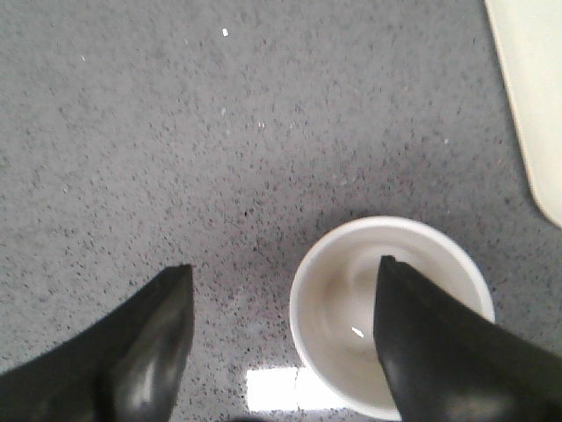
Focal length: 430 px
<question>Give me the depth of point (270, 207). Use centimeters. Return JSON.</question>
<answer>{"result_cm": 32.1}</answer>
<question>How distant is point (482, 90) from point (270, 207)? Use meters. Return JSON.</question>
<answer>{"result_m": 0.176}</answer>
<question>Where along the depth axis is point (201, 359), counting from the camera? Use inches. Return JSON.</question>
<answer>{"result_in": 12.0}</answer>
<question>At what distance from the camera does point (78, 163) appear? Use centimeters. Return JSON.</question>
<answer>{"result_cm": 35.9}</answer>
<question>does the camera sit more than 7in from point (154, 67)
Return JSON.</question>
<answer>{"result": true}</answer>
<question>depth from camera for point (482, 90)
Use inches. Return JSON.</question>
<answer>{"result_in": 12.3}</answer>
